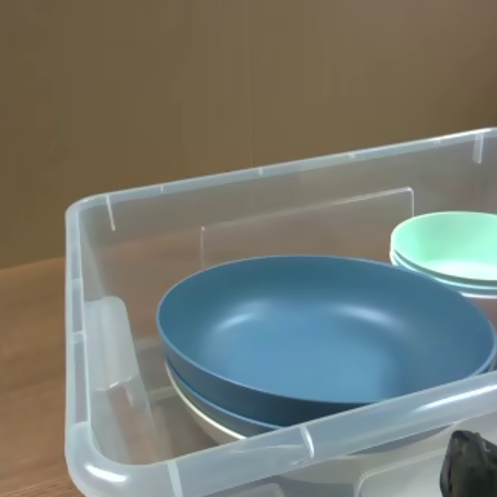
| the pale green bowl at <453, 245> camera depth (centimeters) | 44.3 |
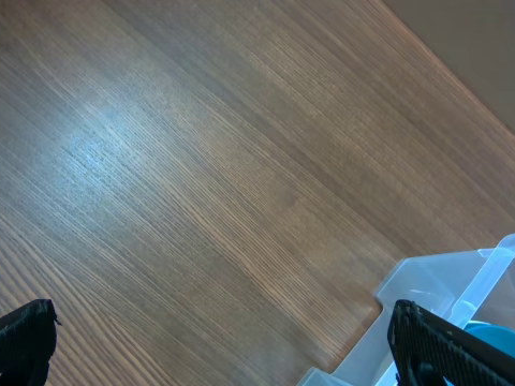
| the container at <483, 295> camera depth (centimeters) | 25.3 |
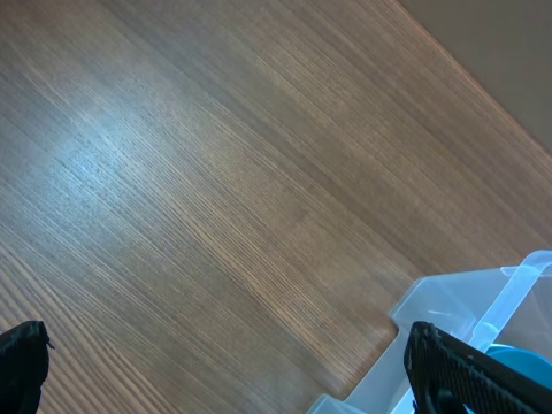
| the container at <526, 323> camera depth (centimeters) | 33.7 |
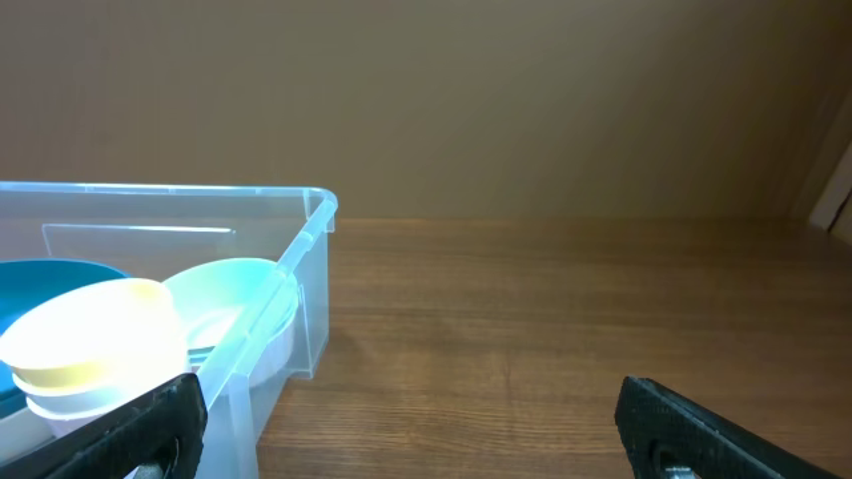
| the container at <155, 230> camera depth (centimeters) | 39.0 |
